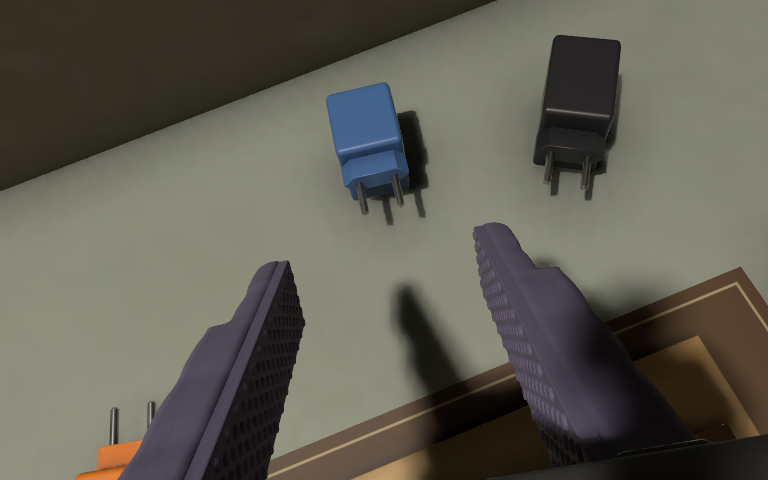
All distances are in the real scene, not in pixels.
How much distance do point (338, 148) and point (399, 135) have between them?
3.3cm

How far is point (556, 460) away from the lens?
0.120 meters

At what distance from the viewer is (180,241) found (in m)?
0.380

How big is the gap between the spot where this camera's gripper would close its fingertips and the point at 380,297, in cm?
14.4

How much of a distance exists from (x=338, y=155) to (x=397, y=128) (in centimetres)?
3.4

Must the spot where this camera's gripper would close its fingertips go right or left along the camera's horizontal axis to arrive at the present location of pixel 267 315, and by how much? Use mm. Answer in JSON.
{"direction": "left", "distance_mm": 32}

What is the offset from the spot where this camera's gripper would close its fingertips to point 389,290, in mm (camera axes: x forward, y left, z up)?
(143, -2, -16)

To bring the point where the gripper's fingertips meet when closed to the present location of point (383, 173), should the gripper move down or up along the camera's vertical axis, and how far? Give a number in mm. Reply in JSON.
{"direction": "up", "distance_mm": 47}

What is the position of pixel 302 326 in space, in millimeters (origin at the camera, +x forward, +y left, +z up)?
(208, 27, -29)

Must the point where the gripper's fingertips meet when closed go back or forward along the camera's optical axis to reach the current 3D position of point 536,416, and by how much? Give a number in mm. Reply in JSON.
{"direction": "back", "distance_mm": 76}

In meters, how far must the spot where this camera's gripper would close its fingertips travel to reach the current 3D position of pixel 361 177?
0.128

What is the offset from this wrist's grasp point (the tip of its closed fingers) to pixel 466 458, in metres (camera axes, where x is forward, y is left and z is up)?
(0.092, -0.039, -0.093)

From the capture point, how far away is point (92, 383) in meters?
0.350

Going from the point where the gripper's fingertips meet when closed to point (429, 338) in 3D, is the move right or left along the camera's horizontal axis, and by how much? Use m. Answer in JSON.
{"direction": "right", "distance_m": 0.024}

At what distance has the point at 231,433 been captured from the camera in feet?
0.393

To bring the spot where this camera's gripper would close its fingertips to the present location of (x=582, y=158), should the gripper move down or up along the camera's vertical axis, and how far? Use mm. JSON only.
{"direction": "up", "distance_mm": 55}

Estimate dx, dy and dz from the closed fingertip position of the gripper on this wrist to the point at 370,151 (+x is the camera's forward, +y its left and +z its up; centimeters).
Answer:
(12.1, 0.8, 5.9)

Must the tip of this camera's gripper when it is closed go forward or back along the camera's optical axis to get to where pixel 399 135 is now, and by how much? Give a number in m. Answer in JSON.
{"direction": "forward", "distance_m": 0.118}

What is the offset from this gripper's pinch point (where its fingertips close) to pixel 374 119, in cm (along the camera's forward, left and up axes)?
(12.3, 0.6, 7.6)

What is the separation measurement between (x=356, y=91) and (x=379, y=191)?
61mm
